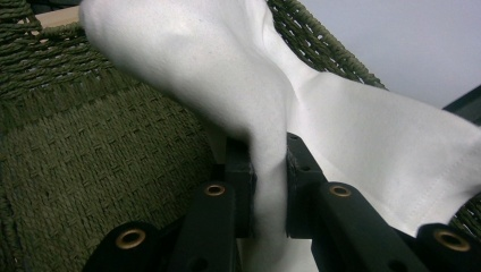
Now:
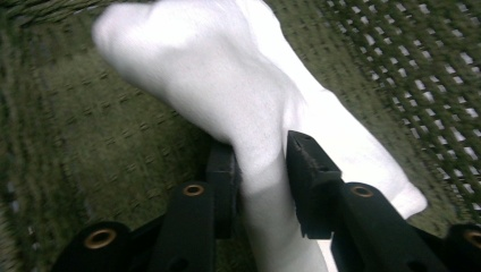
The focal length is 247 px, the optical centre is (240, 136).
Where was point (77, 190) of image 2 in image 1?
[17, 249]
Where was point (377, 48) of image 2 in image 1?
hidden
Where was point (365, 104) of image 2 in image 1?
hidden
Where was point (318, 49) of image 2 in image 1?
hidden
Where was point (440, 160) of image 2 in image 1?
hidden
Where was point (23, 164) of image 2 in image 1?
out of view
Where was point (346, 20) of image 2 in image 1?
hidden
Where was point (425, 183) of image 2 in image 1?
hidden
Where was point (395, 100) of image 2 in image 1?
hidden
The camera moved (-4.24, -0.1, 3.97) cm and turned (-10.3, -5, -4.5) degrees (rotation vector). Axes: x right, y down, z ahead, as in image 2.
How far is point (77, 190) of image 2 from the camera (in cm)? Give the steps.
In image 1: (17, 249)
Lens distortion: small
Without the rotation = (17, 249) rotated by (10.3, 5, 4.5) degrees = (58, 179)
Shift in x = 58 - 77 = -19 px
Pixels from centre = 58 - 240 = -182 px
Depth = (focal length × move right - pixels from centre × move ahead) / shift = (247 × (-4.24) - (-182) × 3.97) / (-19) = (-1047.28 - (-722.54)) / (-19) = -324.74 / (-19) = 17.1 cm
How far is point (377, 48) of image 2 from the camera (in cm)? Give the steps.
In image 1: hidden, so can't triangulate
Depth ≈ 20.0 cm
